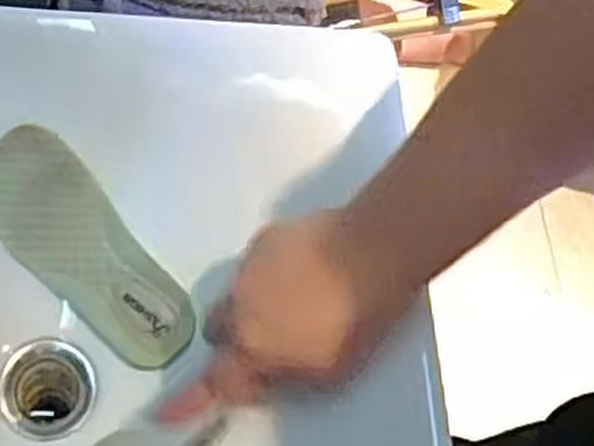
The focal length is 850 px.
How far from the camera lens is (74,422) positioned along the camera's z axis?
0.542 m

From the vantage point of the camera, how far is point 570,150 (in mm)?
423

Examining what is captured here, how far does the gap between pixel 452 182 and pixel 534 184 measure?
0.125 ft

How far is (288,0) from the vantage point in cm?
60.6

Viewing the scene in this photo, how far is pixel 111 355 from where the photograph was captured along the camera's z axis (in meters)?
0.555

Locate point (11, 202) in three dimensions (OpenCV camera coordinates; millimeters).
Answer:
(-192, -13, 554)

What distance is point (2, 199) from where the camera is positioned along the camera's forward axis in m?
0.552

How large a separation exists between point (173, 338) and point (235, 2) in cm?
24.1

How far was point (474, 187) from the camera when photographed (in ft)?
1.428

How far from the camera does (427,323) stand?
0.507m

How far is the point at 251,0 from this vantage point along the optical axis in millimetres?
603

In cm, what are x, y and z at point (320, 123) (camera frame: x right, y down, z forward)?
(1.5, -6.7, 57.3)

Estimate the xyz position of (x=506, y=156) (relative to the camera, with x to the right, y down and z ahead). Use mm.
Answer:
(99, -34, 427)

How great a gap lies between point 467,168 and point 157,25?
0.242m

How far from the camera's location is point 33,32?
54.7cm

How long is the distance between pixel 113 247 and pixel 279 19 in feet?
0.689

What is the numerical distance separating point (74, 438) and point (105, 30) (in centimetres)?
26.5
